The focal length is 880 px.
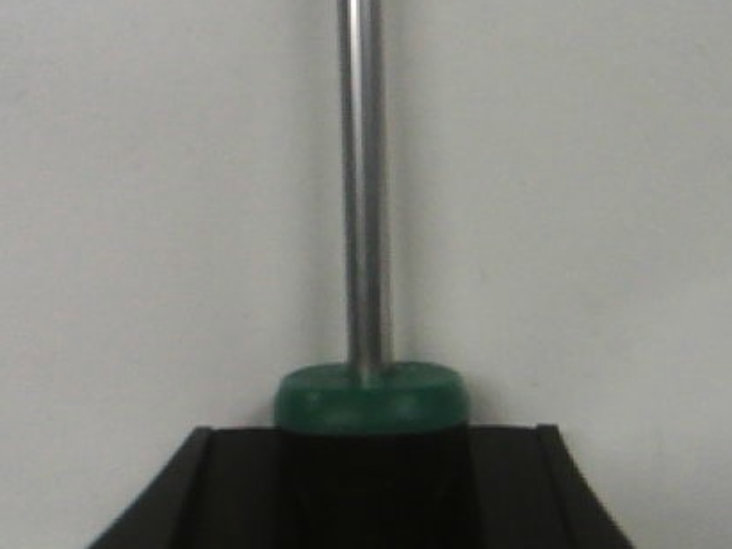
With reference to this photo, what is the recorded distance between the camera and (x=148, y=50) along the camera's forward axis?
0.117 m

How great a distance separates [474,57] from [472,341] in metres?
0.039

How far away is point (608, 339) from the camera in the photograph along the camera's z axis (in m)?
0.119

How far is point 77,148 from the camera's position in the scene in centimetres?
11.7

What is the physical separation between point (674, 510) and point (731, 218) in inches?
1.54

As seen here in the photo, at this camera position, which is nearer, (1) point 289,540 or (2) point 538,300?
(1) point 289,540

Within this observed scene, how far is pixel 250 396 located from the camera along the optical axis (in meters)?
0.117

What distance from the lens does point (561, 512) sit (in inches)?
3.40

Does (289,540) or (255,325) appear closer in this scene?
(289,540)

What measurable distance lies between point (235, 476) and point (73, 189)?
47 mm

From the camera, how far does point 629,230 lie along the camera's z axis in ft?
0.387

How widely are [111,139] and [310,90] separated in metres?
0.028

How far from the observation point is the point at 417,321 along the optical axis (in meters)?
0.121

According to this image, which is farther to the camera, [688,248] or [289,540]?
[688,248]

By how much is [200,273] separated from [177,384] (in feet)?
0.050

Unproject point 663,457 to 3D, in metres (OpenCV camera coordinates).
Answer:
(0.039, 0.024, 0.117)

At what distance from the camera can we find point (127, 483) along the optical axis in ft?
0.385

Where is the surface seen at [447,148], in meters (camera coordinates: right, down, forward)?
(0.011, -0.017, 0.122)

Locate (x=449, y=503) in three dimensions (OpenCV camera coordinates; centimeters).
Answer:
(0.9, 2.5, 9.8)

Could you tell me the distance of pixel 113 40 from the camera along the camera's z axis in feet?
0.380

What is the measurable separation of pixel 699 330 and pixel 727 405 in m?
0.011
